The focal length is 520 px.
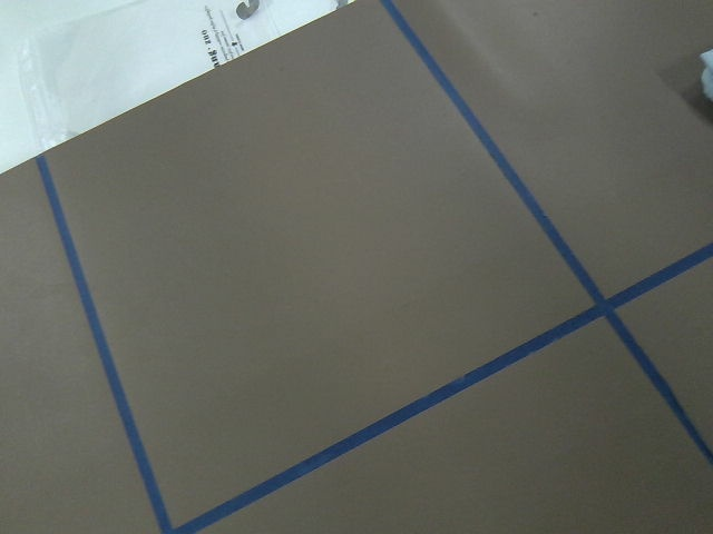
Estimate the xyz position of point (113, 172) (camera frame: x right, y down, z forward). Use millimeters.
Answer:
(-245, -98, 521)

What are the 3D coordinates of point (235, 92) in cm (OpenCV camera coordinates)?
(-12.5, -18.3, 53.4)

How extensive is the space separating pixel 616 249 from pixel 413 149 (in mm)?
200

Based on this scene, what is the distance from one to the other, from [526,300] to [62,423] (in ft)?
1.35

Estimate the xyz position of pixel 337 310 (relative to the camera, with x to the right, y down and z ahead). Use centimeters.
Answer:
(-1.7, 3.6, 45.1)

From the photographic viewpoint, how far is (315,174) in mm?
495

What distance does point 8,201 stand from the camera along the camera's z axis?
524 millimetres

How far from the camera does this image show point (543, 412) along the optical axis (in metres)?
0.41

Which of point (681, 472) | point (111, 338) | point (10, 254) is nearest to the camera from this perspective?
point (681, 472)

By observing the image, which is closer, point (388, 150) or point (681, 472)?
point (681, 472)

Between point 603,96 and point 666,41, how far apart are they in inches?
3.51

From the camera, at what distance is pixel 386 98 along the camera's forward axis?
512mm

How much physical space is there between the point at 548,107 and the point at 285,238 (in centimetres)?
27.7

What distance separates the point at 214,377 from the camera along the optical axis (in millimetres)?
446

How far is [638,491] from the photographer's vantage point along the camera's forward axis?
38.3 centimetres

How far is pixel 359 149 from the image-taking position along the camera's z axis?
498mm

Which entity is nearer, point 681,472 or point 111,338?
point 681,472

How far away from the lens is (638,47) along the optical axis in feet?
1.64

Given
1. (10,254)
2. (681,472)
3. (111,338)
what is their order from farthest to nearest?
(10,254), (111,338), (681,472)

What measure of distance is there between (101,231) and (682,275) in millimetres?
523

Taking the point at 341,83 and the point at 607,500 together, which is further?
the point at 341,83

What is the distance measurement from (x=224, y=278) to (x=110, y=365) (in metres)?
0.12

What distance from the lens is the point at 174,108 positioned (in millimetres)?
536
